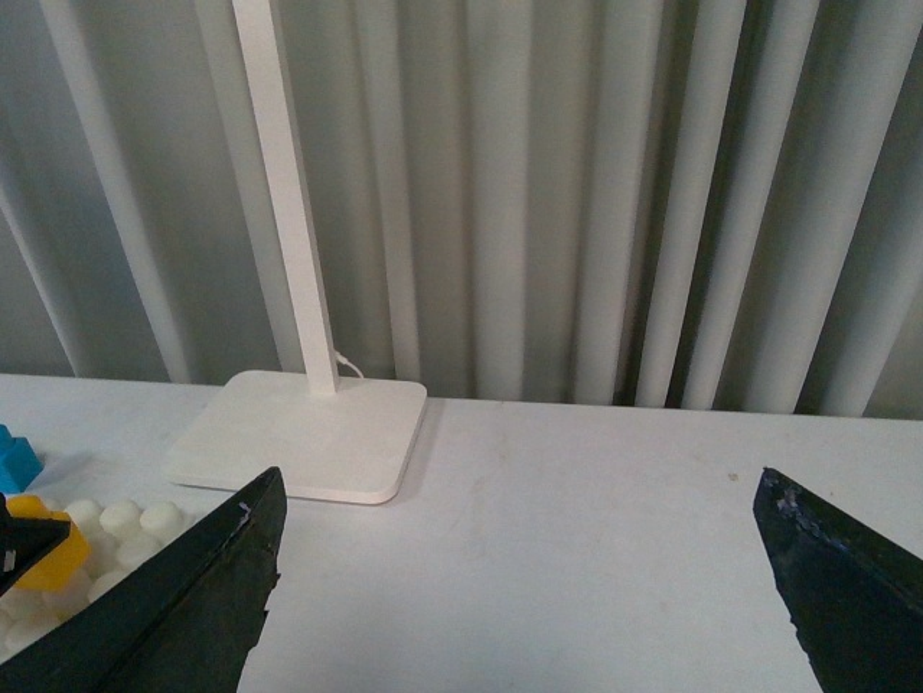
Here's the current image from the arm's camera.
### distance gripper fingertips→the yellow block at pixel (52, 571) in metres? Number only.
0.333

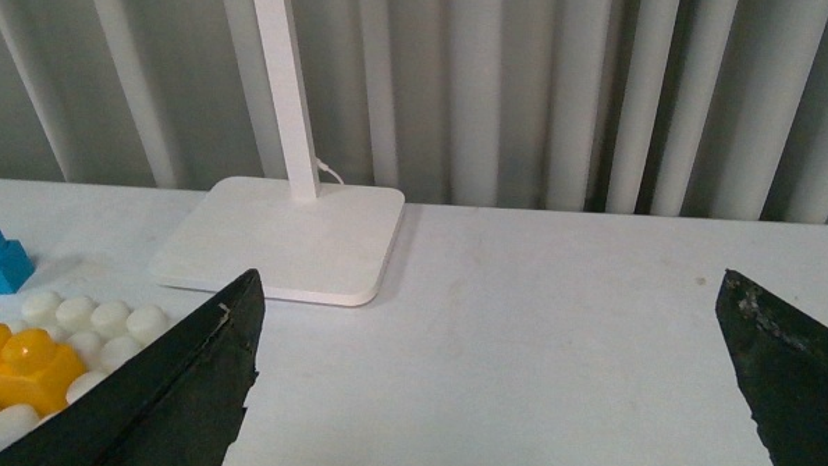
### distance gripper fingertips→the yellow block at pixel (34, 369) in metres? Number only.
0.367

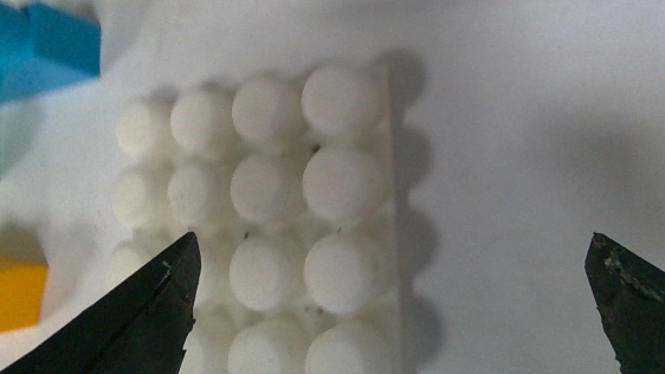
### distance gripper fingertips→the yellow block at pixel (5, 287) in metres? Number only.
0.201

